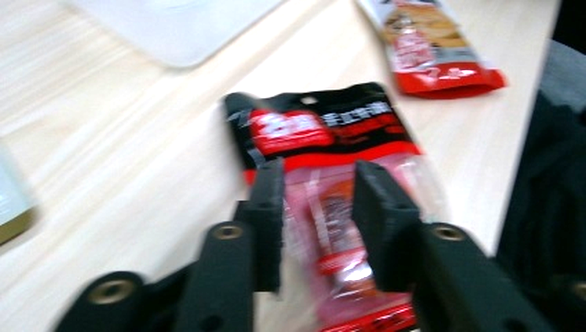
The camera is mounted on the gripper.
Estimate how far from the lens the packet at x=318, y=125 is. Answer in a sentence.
I'd say 18.0 centimetres.
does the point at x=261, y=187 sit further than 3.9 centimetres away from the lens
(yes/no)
Yes
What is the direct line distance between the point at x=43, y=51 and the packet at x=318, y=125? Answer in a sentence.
They're about 18.6 centimetres apart.
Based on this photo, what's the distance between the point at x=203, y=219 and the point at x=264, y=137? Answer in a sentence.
It comes to 5.5 centimetres.
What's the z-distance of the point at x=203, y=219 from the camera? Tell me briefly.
Somewhere near 15.7 centimetres.
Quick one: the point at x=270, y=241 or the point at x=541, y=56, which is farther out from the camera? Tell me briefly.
The point at x=541, y=56.
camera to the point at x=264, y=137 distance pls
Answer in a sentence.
It's roughly 16.9 centimetres from the lens.
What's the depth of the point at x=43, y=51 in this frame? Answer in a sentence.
I'd estimate 19.5 centimetres.
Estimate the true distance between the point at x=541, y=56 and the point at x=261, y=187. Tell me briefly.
Around 31.0 centimetres, point to point.
